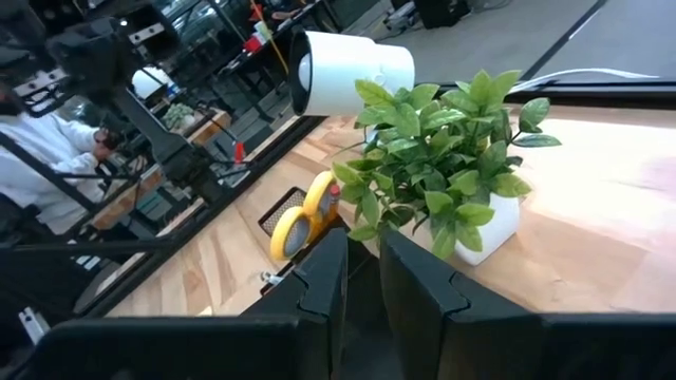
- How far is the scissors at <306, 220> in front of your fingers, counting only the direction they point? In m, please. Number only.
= 0.147
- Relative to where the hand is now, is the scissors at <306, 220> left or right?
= left
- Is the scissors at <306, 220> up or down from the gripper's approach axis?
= down
